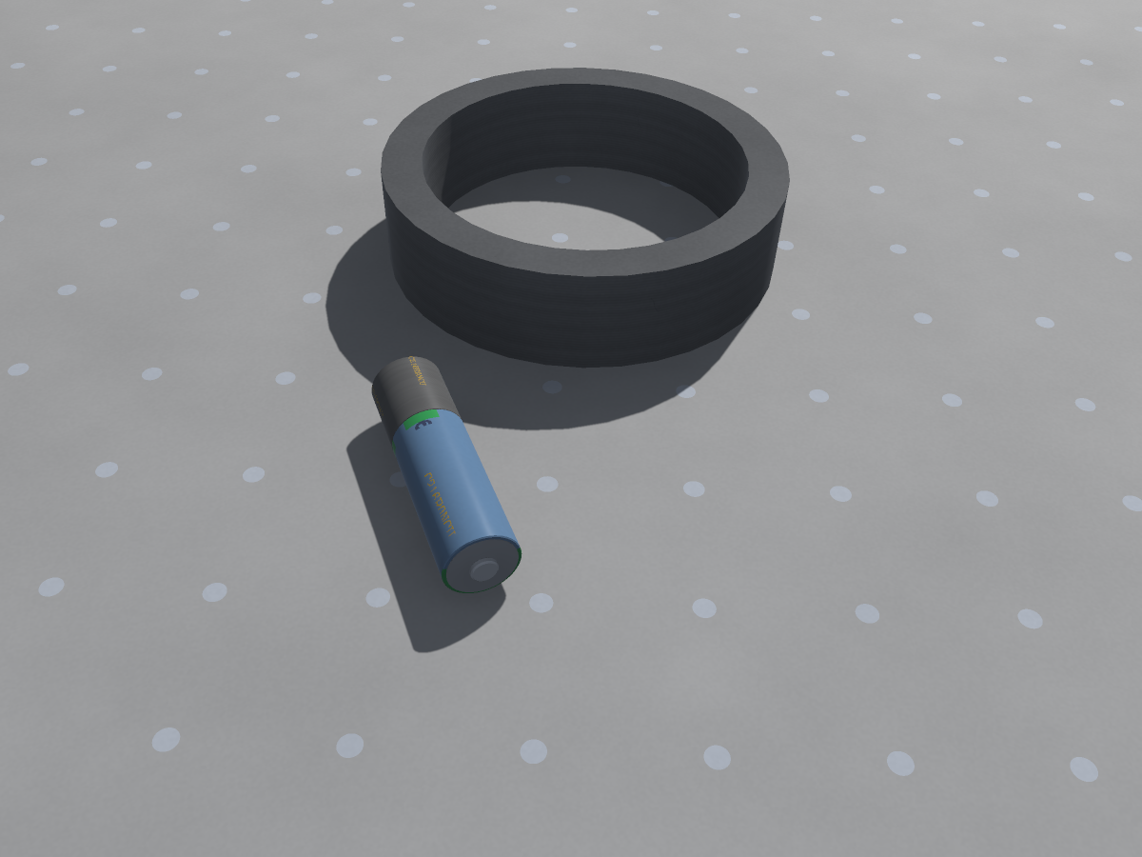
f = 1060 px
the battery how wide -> 1.4 centimetres
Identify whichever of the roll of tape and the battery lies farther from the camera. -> the roll of tape
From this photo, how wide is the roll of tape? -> 8.8 centimetres
